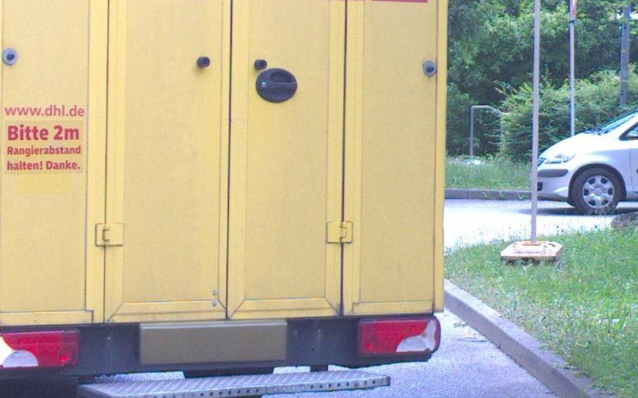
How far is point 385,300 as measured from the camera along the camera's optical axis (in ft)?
32.8

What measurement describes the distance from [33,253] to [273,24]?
1327 mm

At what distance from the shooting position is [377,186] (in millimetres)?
10005

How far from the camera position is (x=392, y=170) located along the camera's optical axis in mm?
10053

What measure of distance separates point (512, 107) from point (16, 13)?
110 feet

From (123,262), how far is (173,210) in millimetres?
298

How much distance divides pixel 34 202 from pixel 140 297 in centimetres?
55

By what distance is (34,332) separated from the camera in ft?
30.7

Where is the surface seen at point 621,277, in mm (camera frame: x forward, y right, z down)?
(18108, 2233, 580)

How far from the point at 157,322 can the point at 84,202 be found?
1.85 ft

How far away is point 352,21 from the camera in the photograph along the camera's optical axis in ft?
32.4

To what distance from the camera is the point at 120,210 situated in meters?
9.47

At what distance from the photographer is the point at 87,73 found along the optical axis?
371 inches

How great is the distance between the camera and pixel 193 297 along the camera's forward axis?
31.5 feet

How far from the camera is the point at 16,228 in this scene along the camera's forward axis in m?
9.32

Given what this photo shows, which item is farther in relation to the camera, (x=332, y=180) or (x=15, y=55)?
(x=332, y=180)

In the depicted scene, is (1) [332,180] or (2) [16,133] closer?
(2) [16,133]

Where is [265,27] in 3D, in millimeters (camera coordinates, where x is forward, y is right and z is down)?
(9711, -209, -673)

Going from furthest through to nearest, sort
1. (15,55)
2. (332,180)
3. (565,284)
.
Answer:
(565,284) → (332,180) → (15,55)

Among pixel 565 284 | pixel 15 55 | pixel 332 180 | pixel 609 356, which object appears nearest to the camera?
pixel 15 55

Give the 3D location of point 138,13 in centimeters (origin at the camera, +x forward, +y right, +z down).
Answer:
(949, -69, -71)

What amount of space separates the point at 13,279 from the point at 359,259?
148cm
